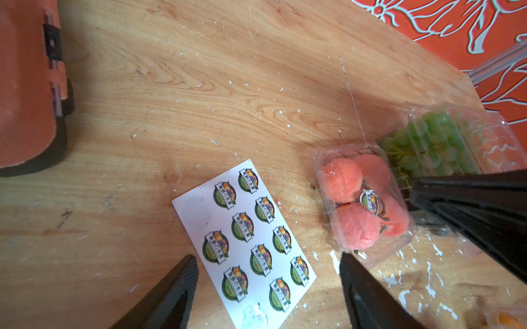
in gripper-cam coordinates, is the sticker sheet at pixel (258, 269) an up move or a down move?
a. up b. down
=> b. down
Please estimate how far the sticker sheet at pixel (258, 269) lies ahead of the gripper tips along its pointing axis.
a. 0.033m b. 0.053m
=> a. 0.033m
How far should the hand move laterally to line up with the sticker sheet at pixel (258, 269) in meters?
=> 0.006m to the left
